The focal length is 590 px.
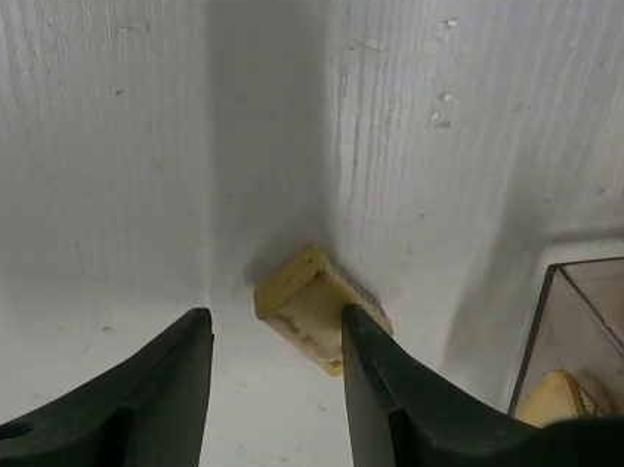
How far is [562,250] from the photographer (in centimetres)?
16.6

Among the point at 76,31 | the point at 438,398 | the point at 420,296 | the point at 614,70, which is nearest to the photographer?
the point at 438,398

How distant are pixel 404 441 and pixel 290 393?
0.388ft

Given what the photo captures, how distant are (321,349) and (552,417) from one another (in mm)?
62

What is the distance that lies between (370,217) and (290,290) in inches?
1.08

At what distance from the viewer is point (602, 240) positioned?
0.543ft

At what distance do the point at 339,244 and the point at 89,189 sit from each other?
0.06 meters

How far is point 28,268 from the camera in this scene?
0.14 meters

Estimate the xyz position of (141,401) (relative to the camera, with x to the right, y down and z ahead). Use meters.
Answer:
(-0.025, 0.025, 0.085)

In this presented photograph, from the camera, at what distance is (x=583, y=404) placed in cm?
14.3

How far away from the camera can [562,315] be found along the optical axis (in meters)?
0.16

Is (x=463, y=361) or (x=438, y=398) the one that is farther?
(x=463, y=361)

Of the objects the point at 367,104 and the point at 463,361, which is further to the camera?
the point at 463,361

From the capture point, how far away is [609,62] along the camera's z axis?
136 mm

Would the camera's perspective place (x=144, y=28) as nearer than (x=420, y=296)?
Yes

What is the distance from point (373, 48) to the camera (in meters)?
0.13

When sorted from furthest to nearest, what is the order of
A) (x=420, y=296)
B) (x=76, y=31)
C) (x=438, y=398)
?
(x=420, y=296) → (x=76, y=31) → (x=438, y=398)

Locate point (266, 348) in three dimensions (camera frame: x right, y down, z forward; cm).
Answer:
(-1.3, 3.3, 17.0)

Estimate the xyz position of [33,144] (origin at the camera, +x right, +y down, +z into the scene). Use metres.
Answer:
(-0.061, -0.020, 0.126)

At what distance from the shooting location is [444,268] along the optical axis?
0.16 meters

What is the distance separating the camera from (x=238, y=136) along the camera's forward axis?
132 millimetres

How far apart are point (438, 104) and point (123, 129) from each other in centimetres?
7.1
